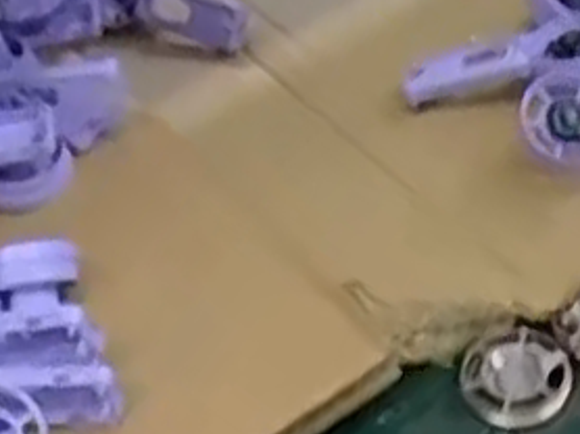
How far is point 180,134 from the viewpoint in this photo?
58.9 cm

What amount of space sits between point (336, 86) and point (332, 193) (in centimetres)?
7.9

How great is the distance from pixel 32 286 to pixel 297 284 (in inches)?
3.83

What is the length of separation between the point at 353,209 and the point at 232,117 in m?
0.09

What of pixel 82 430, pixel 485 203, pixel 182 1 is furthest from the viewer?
pixel 182 1

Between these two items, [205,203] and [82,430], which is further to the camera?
[205,203]

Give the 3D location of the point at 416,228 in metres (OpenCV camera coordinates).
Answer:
(0.051, 0.005, 0.540)

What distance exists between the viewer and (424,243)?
532 mm

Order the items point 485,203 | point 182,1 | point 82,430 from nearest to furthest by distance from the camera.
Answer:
point 82,430 < point 485,203 < point 182,1

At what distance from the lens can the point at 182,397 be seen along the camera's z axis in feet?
1.59

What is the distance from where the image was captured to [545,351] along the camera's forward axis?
484mm

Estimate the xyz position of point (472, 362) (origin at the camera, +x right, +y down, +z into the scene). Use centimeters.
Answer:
(6.7, 5.3, 49.1)

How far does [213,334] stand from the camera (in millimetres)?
499

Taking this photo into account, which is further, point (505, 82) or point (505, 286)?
point (505, 82)

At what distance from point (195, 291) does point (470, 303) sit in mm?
105

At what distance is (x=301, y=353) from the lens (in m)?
0.48

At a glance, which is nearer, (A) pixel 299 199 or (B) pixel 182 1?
(A) pixel 299 199

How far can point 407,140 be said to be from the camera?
58.3 cm

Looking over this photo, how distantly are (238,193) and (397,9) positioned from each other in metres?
0.15

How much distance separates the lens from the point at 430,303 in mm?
510

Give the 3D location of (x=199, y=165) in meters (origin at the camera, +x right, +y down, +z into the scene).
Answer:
(-0.038, -0.022, 0.577)

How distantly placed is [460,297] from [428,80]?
112mm

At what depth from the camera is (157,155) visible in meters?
0.58
